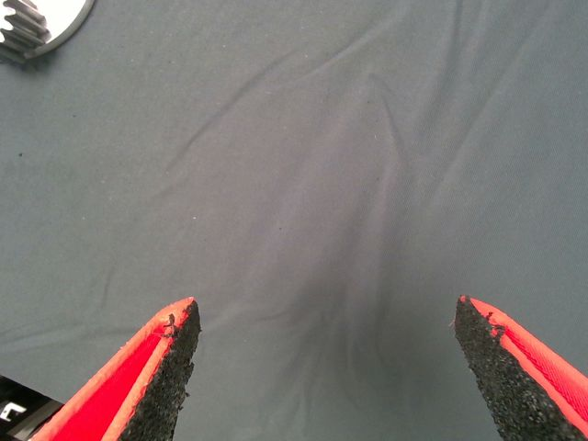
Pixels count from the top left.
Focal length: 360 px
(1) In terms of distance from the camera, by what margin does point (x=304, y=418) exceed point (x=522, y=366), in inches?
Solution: 7.7 inches
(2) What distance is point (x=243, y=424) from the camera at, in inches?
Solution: 10.4 inches
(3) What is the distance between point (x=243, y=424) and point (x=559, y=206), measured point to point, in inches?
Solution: 11.0 inches
